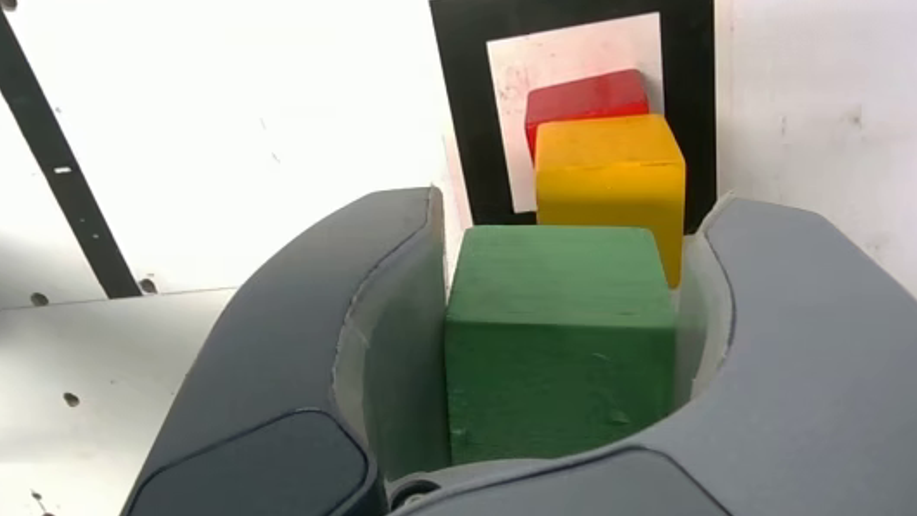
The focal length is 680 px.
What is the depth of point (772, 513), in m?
0.055
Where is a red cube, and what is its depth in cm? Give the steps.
Position in the image: (583, 104)
Endpoints: (525, 126), (646, 80)
Span in pixels = √((646 - 525)² + (126 - 80)²) = 129 px
Physical span ≈ 4.6 cm
Depth = focal length · physical span / span in pixels = 680 · 4.6 / 129 = 24.2 cm
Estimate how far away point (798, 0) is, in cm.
22.6
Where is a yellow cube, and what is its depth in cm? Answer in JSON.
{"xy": [609, 182], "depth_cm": 18.5}
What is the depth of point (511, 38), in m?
0.246
